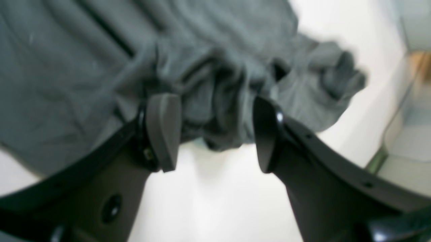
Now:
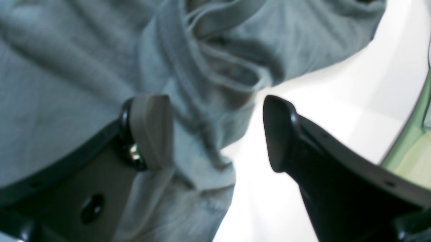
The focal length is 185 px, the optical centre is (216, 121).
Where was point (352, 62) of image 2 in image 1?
[322, 132]
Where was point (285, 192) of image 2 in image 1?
[264, 214]
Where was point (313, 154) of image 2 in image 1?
on the gripper
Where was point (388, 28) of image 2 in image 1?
[346, 115]
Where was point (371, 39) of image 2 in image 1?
[335, 120]
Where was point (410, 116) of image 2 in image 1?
hidden
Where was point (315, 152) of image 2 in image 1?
on the gripper
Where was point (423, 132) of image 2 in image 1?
hidden
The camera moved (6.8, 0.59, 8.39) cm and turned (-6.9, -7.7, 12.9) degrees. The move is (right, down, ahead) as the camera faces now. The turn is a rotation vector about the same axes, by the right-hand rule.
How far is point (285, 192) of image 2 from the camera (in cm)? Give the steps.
In image 1: (264, 214)
Lens distortion: small
With the camera's turn undone = (264, 214) rotated by (6.9, 7.7, -12.9) degrees = (306, 176)
Shift in x = 306 - 285 = 21 px
Pixels from centre = 306 - 216 = 90 px
Depth = (focal length * move right - pixels from centre * move ahead) / shift = (185 * 6.8 - 90 * 8.39) / 21 = (1258 - 755.1) / 21 = 502.9 / 21 = 23.9 cm
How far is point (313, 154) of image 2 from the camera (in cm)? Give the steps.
In image 1: it moves with the camera, so can't triangulate
Depth by eye ~ 6.8 cm
